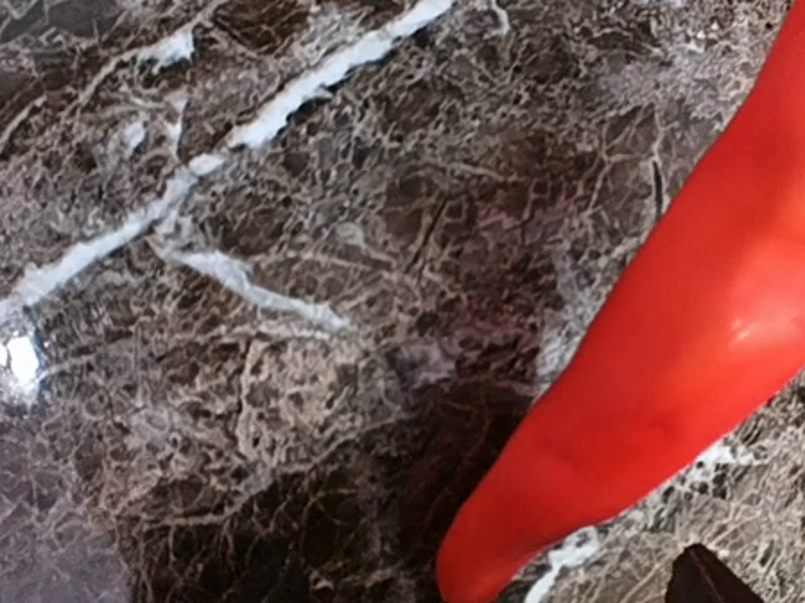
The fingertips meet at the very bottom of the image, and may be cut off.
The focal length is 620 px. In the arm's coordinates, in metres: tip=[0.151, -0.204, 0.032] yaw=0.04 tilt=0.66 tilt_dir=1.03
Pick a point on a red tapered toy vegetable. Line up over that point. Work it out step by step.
Red tapered toy vegetable: pixel (780, 237)
Going straight down, the gripper lands at: (470, 564)
Error right in the image ≈ 0.028 m
Error up in the image ≈ 0.054 m
Image right, in the arm's axes = (cos(yaw), sin(yaw)) = (cos(0.04), sin(0.04)) = (0.999, 0.040)
Image up, in the arm's axes = (-sin(yaw), cos(yaw)) = (-0.040, 0.999)
Move = error right · image right + error up · image up = 0.028 · (0.999, 0.040) + 0.054 · (-0.040, 0.999) = (0.026, 0.055) m
New position = tip + move = (0.151, -0.204) + (0.026, 0.055) = (0.177, -0.149) m
Length of the move = √(0.026² + 0.055²) = 0.061 m
Lined up before the move (within 0.02 m)? 0.061 ≥ 0.02, so no
